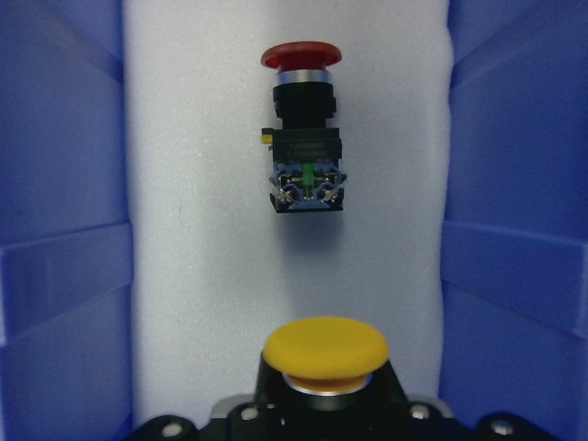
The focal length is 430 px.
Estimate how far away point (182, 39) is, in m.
0.223
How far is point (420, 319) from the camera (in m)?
0.236
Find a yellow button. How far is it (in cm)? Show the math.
Pixel: (317, 348)
Opposite edges: (264, 348), (388, 348)
Size in the image = 388 − 264 = 124 px
Real size ≈ 3.9 cm
Depth = focal length × real size ÷ size in the image = 430 × 3.9 ÷ 124 = 13.5 cm
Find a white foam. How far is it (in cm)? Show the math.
Pixel: (230, 268)
Opposite edges: (131, 213), (442, 213)
Size in the image = 442 − 131 = 311 px
Real size ≈ 16.8 cm
Depth = focal length × real size ÷ size in the image = 430 × 16.8 ÷ 311 = 23.2 cm
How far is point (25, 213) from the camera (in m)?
0.141
